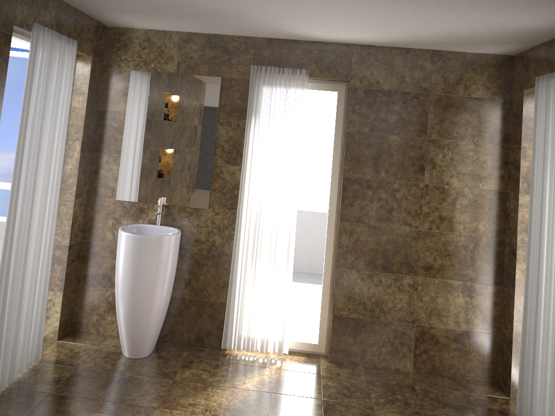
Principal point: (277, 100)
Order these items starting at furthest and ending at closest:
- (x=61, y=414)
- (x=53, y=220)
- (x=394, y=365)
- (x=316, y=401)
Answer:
(x=394, y=365)
(x=53, y=220)
(x=316, y=401)
(x=61, y=414)

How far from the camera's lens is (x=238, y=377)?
3.26 meters

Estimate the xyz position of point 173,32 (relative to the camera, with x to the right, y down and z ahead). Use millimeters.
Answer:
(-870, -567, 3927)

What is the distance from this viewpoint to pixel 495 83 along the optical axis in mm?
3707

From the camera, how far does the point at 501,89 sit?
12.1 feet

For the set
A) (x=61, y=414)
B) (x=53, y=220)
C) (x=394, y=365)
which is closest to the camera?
(x=61, y=414)

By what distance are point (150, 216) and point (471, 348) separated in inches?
106

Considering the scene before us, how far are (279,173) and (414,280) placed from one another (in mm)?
1321

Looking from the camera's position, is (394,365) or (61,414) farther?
(394,365)

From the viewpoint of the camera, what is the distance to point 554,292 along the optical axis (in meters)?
2.77

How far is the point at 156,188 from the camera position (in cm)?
381

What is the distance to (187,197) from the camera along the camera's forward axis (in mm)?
3785

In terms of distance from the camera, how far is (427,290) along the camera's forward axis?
3.60m

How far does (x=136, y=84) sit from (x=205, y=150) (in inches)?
31.6

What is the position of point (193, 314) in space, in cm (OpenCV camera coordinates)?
(-67, 170, 371)

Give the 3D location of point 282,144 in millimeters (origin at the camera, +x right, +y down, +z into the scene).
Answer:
(37, 355, 3776)

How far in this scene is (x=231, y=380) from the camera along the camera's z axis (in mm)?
3213

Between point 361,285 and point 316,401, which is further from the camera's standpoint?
point 361,285

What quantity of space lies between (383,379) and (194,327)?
1473 mm

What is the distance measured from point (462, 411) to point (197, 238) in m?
2.20

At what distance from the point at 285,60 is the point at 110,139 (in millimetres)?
1589

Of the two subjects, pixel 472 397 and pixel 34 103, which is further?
pixel 472 397

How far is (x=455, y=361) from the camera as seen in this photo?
11.6 ft
